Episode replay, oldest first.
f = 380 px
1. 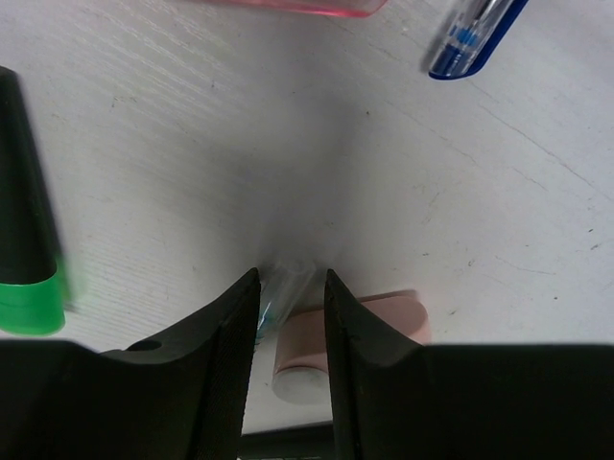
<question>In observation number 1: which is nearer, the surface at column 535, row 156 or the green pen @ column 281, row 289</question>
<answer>the surface at column 535, row 156</answer>
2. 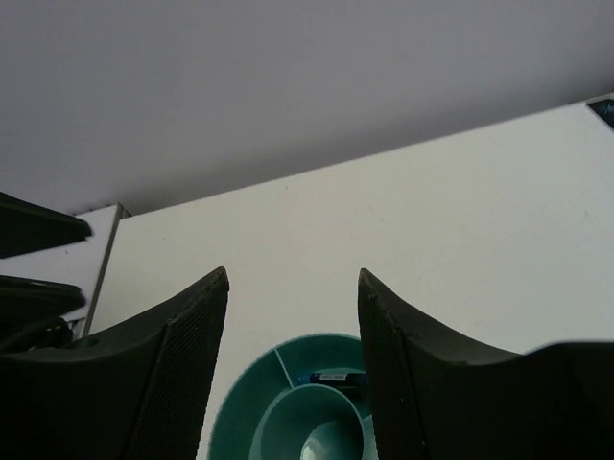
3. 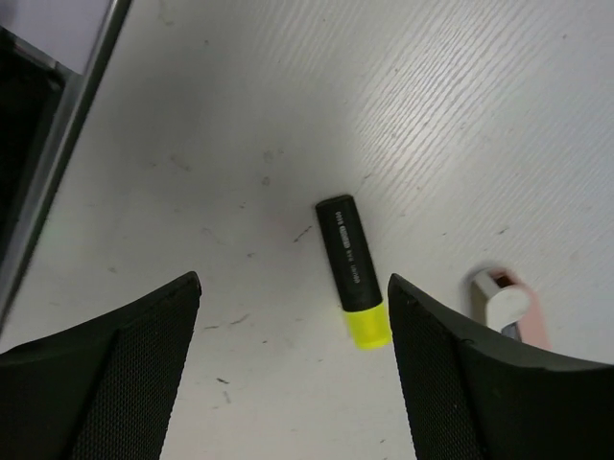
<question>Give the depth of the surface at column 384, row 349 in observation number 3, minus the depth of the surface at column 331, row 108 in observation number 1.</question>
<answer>16.6 centimetres</answer>
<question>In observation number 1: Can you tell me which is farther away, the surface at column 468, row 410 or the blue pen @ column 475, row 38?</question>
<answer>the blue pen @ column 475, row 38</answer>
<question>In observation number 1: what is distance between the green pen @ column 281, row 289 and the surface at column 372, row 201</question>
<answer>5.4 centimetres</answer>
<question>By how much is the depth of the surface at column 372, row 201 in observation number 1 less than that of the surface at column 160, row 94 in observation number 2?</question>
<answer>33.2 centimetres</answer>
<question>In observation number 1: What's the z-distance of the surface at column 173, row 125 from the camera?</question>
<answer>11.1 centimetres</answer>
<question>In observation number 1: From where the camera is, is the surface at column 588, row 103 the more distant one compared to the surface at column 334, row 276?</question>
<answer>no</answer>
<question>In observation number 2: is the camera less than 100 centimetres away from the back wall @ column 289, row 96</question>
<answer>yes</answer>
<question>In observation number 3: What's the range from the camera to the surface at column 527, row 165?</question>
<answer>21.8 centimetres</answer>
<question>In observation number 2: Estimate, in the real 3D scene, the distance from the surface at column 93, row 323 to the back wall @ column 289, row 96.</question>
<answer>37.0 centimetres</answer>
